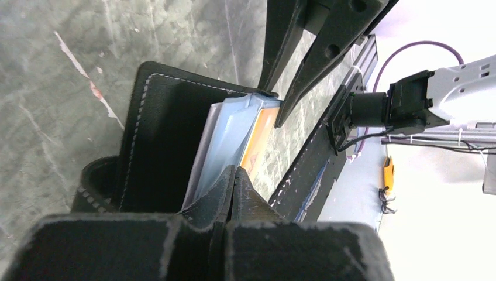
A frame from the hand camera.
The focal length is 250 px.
1. Fingertips to the orange-yellow credit card at pixel x=252, y=158: how far? Roughly is fine.
3 centimeters
